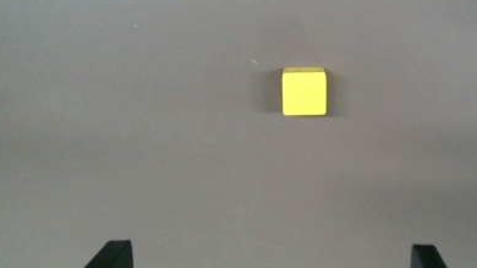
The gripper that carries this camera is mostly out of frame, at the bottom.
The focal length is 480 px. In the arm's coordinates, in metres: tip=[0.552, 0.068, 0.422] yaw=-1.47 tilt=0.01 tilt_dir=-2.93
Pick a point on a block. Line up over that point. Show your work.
Block: at (305, 93)
Spot straight below the gripper: (294, 94)
Error right in the picture ≈ 0.012 m
Error up in the picture ≈ 0.001 m
Picture right, in the arm's axes = (cos(yaw), sin(yaw)) = (cos(-1.47), sin(-1.47)) = (0.101, -0.995)
Picture up, in the arm's axes = (-sin(yaw), cos(yaw)) = (0.995, 0.101)
Move = error right × picture right + error up × picture up = 0.012 × (0.101, -0.995) + 0.001 × (0.995, 0.101) = (0.002, -0.012) m
Goal = tip + move = (0.552, 0.068) + (0.002, -0.012) = (0.554, 0.056) m
Distance to move = √(0.002² + (-0.012)²) = 0.012 m
Lined up before moving (within 0.02 m)? 0.012 < 0.02, so yes
